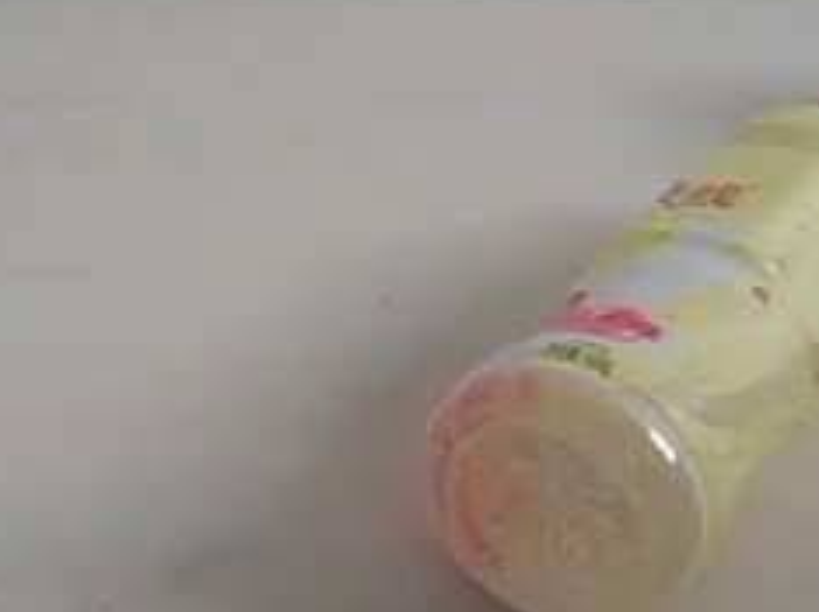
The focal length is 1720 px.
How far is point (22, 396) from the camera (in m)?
0.441
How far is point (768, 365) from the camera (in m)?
0.360
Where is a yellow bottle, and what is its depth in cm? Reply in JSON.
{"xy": [596, 452], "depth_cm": 32.5}
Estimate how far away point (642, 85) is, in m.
0.601
